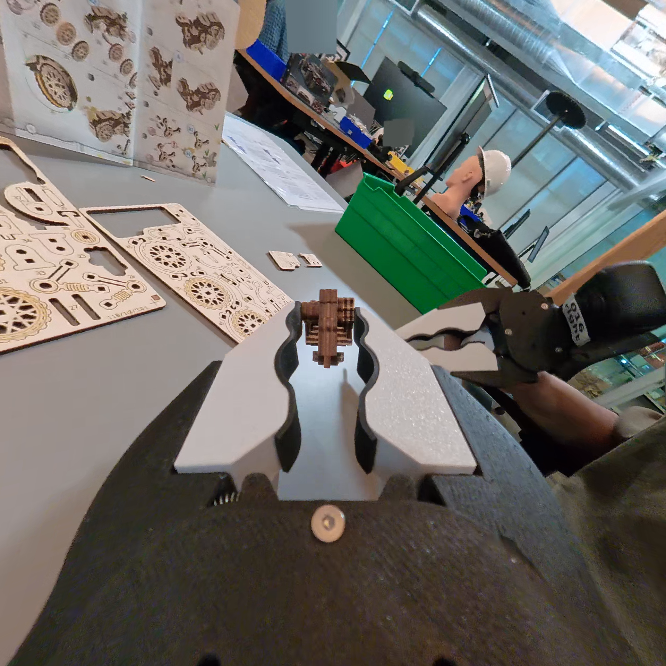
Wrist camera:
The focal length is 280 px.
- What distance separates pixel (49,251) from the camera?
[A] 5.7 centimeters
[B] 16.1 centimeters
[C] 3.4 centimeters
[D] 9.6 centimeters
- [B]
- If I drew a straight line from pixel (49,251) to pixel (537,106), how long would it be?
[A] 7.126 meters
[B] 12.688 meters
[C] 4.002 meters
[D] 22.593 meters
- [A]
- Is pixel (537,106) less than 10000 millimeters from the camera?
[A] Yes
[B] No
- [A]
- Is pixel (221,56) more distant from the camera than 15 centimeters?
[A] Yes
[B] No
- [A]
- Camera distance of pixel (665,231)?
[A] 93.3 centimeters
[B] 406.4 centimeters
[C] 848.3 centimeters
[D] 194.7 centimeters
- [D]
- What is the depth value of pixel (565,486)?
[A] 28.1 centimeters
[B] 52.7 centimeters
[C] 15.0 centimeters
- [A]
